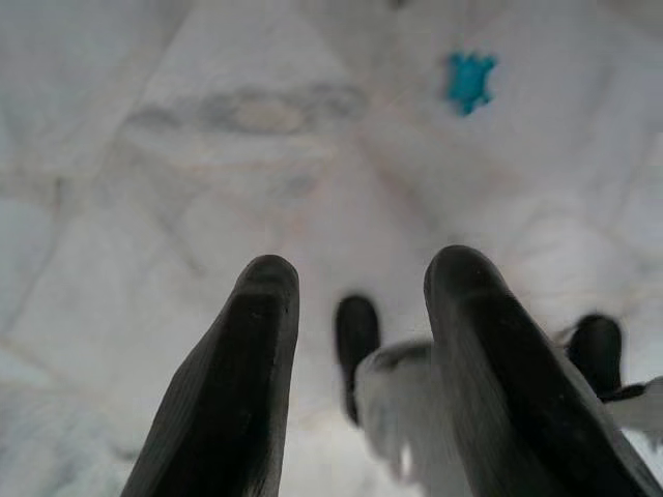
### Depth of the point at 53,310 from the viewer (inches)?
Around 25.8 in.

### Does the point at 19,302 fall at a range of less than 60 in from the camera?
Yes.

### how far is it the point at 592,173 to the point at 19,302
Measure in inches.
~36.1 in

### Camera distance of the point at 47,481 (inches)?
25.5 in, roughly.

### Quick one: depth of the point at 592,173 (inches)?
Roughly 25.1 in.

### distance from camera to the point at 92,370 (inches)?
Looks like 25.6 in.

